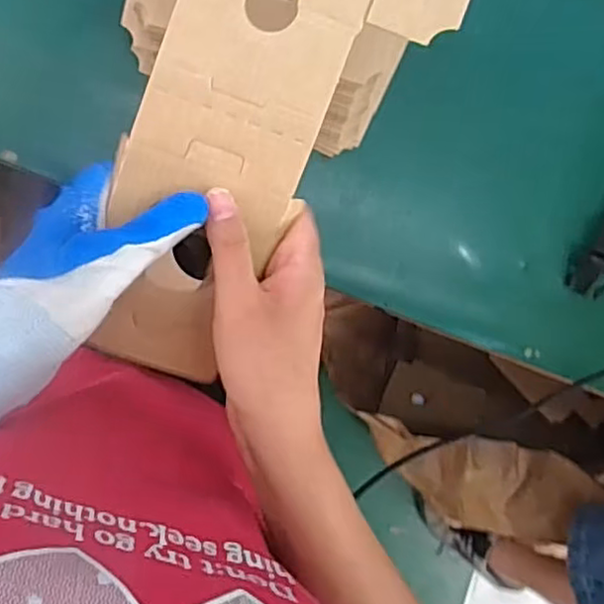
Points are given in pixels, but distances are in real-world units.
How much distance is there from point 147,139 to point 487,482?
1055mm

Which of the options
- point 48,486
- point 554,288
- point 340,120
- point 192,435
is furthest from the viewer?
point 554,288

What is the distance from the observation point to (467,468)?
1238mm

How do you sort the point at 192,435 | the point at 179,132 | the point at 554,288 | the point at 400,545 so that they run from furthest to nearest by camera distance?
1. the point at 400,545
2. the point at 554,288
3. the point at 192,435
4. the point at 179,132

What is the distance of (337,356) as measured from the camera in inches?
52.01

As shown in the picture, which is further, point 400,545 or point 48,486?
point 400,545

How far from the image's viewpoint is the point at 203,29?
1.021ft

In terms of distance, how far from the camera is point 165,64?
312 mm

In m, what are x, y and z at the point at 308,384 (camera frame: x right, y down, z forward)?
(0.001, 0.039, 0.338)

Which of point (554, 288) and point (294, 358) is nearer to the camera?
point (294, 358)

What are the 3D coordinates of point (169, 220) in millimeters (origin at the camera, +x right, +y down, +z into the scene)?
(-66, -40, 315)

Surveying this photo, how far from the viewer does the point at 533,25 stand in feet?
1.960

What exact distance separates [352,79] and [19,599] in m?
0.388

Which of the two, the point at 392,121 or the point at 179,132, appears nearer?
the point at 179,132

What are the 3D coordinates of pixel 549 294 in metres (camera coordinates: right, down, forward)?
(0.213, -0.012, 0.621)

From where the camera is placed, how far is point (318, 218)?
566mm

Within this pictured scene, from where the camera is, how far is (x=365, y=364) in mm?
1355

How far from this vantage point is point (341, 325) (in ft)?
4.304

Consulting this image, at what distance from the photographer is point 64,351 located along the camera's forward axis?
30.1 centimetres

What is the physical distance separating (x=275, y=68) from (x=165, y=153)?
0.071 m

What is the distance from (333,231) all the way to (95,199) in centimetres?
27.6

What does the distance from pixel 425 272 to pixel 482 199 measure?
3.36 inches

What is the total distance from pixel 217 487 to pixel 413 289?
0.295 meters
